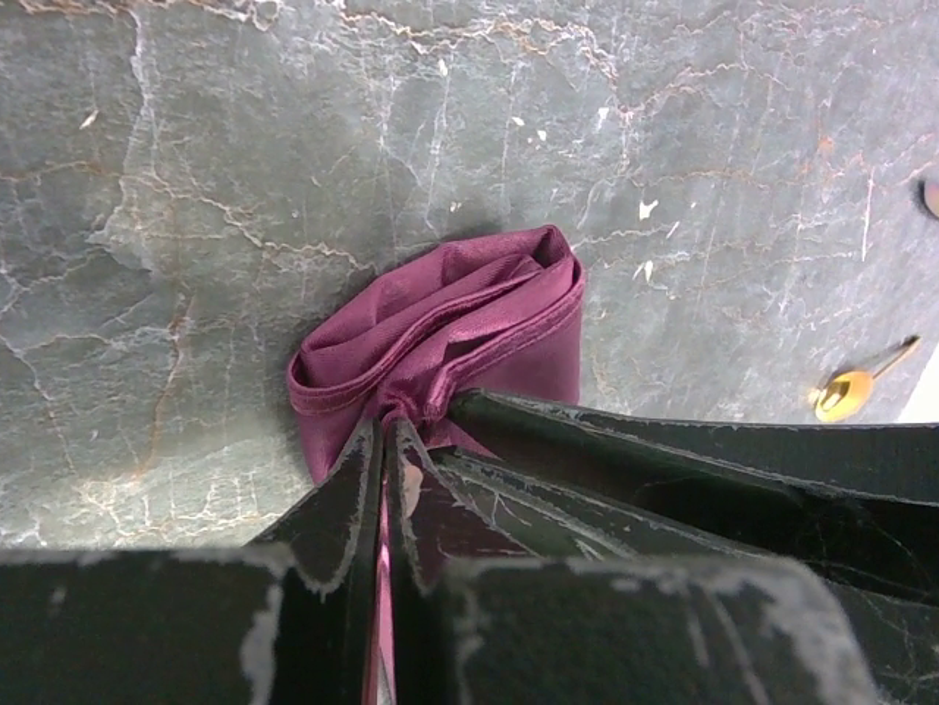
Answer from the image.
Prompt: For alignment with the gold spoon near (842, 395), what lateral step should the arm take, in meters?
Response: It's 0.321m right.

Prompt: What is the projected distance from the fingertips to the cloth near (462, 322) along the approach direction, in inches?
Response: About 1.0in.

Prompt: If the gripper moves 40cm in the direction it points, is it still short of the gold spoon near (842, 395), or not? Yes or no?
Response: no

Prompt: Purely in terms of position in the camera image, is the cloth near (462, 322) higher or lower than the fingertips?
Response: The cloth near (462, 322) is higher in the camera image.

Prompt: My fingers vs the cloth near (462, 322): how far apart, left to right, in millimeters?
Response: That's 20mm right.

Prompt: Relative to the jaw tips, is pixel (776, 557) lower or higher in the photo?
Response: Pixel (776, 557) is lower in the photo.

